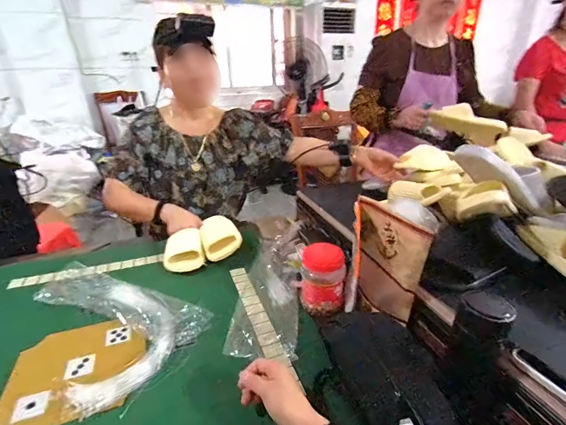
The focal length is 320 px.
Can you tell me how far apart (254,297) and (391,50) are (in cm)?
93.9

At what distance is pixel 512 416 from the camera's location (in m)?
0.438

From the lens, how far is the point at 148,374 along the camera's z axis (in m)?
0.552

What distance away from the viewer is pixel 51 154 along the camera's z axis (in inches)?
91.62

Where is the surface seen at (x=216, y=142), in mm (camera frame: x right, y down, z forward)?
(-223, -234, 1076)

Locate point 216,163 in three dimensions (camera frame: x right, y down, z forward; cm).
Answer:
(-21.8, -15.9, 105.4)

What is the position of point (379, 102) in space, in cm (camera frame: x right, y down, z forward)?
(34.3, -39.0, 113.9)

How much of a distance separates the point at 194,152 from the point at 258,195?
6.252ft

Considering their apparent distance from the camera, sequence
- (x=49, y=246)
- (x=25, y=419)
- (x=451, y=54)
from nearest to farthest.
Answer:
(x=25, y=419) < (x=451, y=54) < (x=49, y=246)

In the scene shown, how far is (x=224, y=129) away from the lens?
3.582 ft

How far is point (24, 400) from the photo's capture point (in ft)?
1.710

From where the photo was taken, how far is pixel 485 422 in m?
0.460

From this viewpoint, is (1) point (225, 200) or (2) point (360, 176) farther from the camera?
(1) point (225, 200)

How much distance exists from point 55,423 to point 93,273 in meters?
0.408

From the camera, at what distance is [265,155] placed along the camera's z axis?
1062 millimetres

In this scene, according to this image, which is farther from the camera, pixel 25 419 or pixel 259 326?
pixel 259 326

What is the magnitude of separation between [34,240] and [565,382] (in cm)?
135.2

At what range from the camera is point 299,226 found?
1045mm

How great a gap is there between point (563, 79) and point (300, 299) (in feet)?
4.993

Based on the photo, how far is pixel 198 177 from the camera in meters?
1.052

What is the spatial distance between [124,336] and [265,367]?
0.321 metres

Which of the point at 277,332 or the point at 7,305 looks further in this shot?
the point at 7,305

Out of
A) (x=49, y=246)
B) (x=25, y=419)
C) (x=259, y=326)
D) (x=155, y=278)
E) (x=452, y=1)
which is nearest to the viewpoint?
(x=25, y=419)
